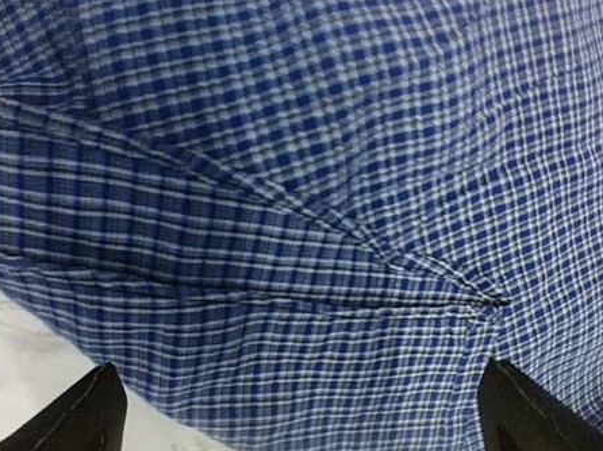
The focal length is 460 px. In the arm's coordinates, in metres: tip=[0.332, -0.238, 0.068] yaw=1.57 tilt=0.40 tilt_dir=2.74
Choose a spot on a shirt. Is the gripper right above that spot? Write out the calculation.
Shirt: at (321, 119)
Going straight down, the gripper lands at: (279, 321)
Offset right in the picture ≈ 0.012 m
Offset up in the picture ≈ 0.062 m
Picture right, in the arm's axes = (cos(yaw), sin(yaw)) = (cos(1.57), sin(1.57)) = (0.001, 1.000)
Picture up, in the arm's axes = (-sin(yaw), cos(yaw)) = (-1.000, 0.001)
Move = offset right × picture right + offset up × picture up = 0.012 × (0.001, 1.000) + 0.062 × (-1.000, 0.001) = (-0.062, 0.012) m
Goal = tip + move = (0.332, -0.238) + (-0.062, 0.012) = (0.270, -0.226) m
Distance to move = √((-0.062)² + 0.012²) = 0.063 m
Lined up (within 0.02 m)? 0.063 ≥ 0.02, so no
